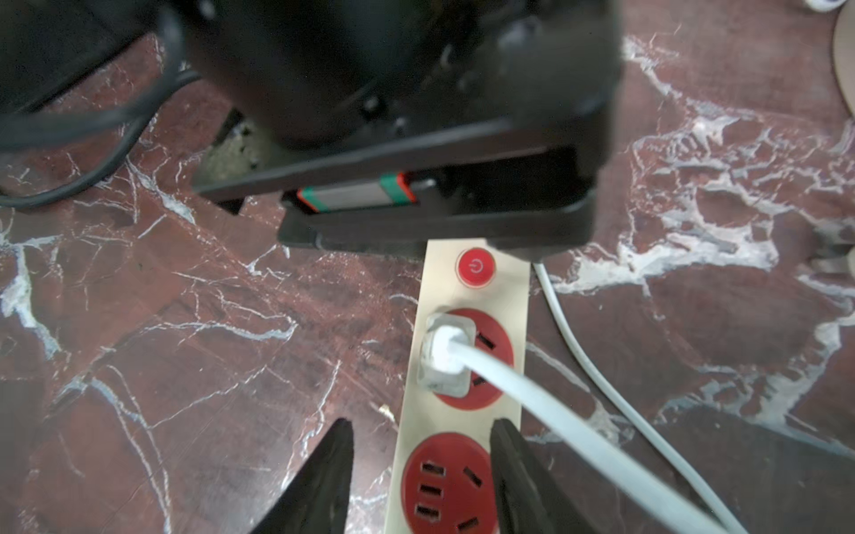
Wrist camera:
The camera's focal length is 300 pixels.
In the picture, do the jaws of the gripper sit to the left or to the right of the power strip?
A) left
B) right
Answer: A
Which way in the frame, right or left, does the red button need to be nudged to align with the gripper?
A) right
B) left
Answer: B
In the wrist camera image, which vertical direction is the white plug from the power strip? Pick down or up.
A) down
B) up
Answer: A
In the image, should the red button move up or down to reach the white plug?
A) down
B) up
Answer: A
